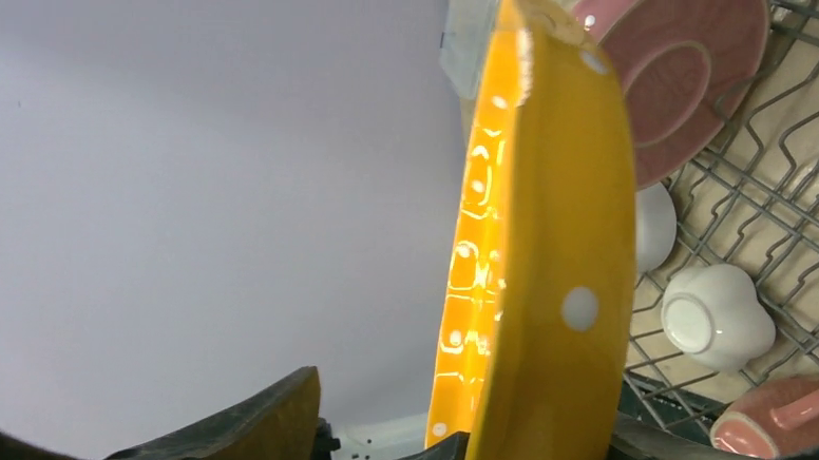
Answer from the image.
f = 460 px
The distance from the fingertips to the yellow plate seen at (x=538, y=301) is 82 mm.
